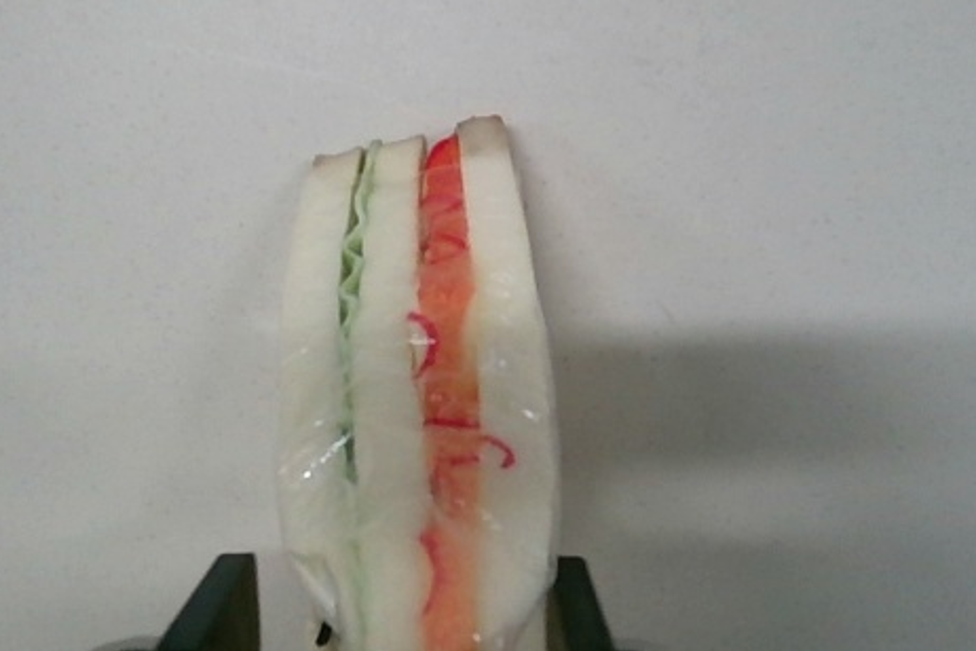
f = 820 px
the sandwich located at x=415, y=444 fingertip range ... 39 millimeters
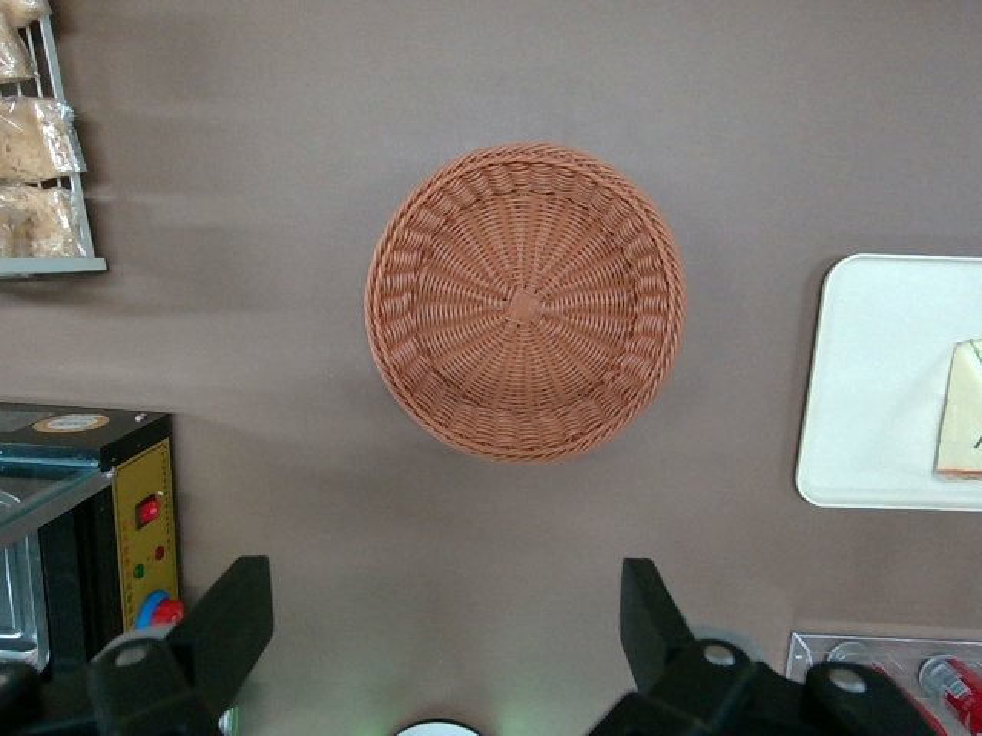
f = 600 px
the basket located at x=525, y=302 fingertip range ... 442 millimeters
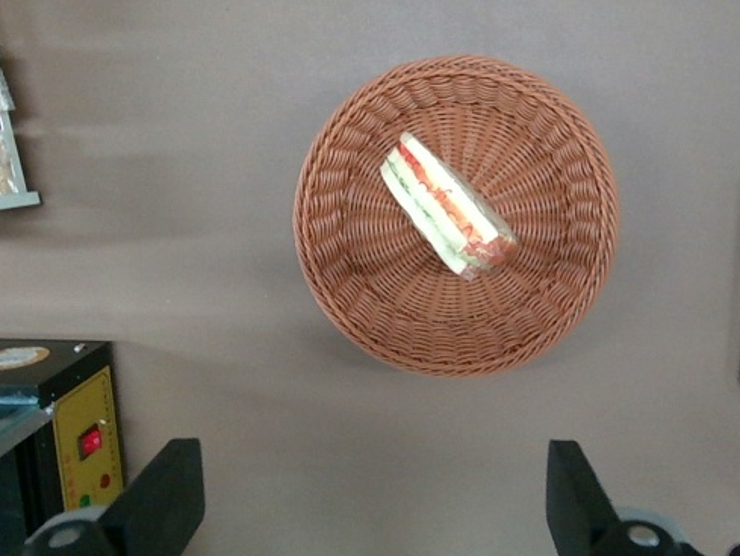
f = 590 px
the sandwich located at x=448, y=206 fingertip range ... 335 millimeters
